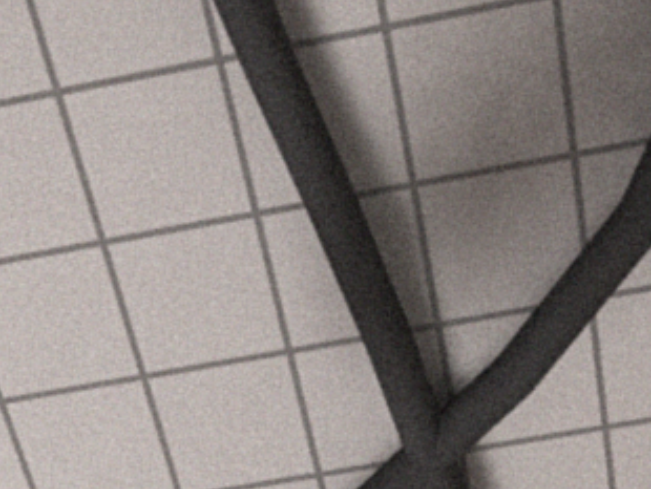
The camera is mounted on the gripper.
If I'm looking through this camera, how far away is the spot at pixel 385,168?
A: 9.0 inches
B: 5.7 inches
B
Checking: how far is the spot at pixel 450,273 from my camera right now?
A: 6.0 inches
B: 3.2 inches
A
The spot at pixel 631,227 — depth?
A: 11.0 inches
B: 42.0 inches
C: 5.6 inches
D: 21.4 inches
C
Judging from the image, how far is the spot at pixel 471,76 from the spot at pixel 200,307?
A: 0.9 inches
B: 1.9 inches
B
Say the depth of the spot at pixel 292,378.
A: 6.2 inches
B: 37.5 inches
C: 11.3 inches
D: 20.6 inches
A
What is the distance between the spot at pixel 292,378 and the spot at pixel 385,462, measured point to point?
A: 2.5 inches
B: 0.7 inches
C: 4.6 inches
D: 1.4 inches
B
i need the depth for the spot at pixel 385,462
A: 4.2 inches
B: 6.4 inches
B
